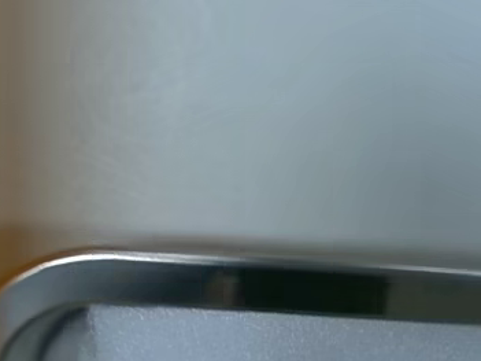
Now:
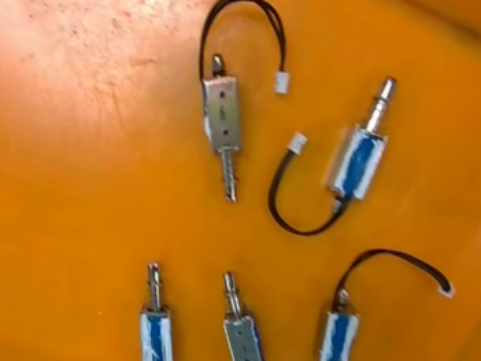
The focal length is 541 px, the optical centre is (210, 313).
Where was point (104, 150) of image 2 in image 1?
out of view
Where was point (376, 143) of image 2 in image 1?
out of view
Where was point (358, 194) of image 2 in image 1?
out of view
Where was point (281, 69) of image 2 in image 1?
out of view
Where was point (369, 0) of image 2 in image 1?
out of view
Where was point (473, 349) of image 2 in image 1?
out of view
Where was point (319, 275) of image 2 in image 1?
out of view
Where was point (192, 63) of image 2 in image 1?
out of view
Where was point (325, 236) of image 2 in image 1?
out of view
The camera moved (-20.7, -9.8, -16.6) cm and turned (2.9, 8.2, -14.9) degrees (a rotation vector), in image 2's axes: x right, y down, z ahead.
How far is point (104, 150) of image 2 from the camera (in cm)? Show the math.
In image 1: out of view, so can't triangulate
Estimated depth ≈ 24.4 cm
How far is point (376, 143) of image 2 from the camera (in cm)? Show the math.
In image 1: out of view, so can't triangulate
Estimated depth ≈ 23.4 cm
